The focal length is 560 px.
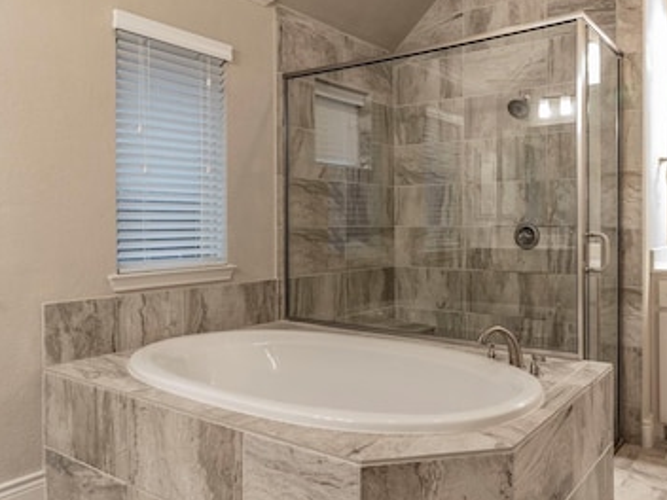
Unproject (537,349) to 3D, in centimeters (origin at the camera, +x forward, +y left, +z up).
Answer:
(251, -96, -47)

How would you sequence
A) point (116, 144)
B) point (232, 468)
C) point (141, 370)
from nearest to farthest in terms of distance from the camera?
point (232, 468)
point (141, 370)
point (116, 144)

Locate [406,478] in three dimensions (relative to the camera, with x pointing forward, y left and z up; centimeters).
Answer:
(132, -18, -54)

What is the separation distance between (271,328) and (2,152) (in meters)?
1.37

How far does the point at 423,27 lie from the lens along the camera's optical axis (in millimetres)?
3796

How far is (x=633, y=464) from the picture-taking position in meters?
2.40

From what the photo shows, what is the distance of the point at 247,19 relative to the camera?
3.05 metres

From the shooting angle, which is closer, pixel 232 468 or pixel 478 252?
pixel 232 468

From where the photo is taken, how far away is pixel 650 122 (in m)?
2.60

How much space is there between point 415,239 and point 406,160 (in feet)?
1.62

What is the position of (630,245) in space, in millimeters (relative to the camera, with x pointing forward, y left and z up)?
(2551, -1449, 23)

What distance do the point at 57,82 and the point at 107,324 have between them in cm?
100

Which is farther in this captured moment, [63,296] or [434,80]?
[434,80]

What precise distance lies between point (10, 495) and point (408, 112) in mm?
2539

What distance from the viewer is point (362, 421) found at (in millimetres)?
1493

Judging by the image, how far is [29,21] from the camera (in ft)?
7.49

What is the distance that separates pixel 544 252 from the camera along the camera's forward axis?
8.82 feet

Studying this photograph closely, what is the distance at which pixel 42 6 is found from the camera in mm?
2309

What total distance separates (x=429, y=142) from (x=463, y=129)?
24 centimetres

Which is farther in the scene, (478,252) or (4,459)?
(478,252)

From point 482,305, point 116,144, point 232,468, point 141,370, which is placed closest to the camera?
point 232,468

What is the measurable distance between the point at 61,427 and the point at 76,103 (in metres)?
1.26

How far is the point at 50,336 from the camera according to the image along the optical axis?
7.83ft
